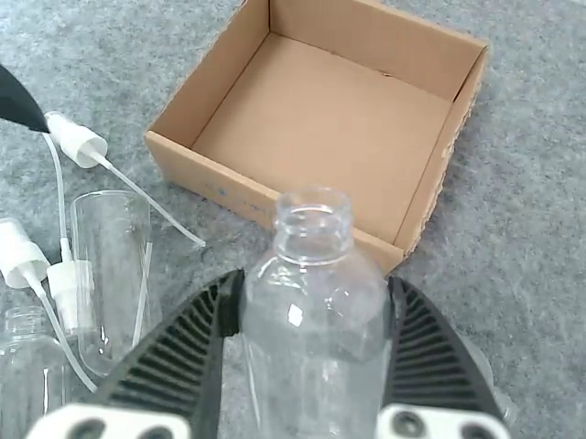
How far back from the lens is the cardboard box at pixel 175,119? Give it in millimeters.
257
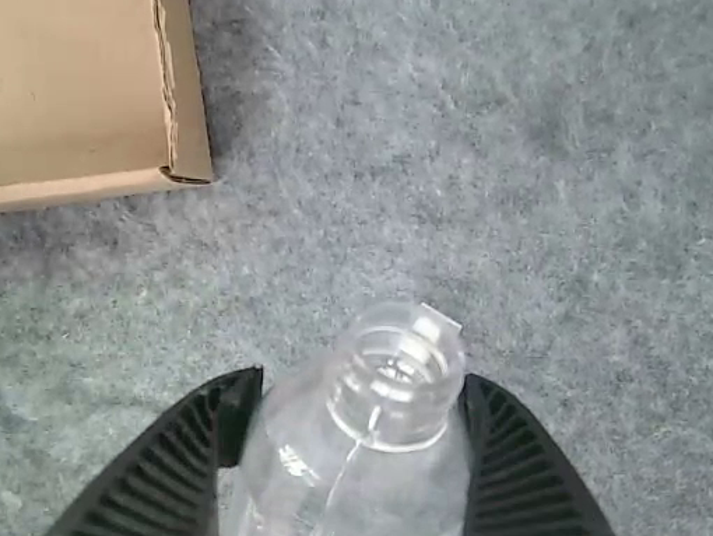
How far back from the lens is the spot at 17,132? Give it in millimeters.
246
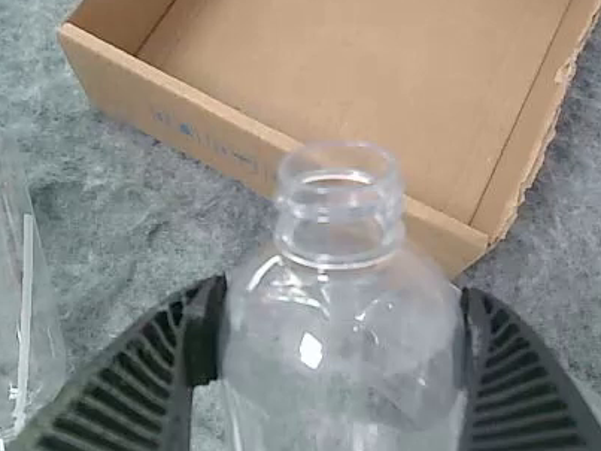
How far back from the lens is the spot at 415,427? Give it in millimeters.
125
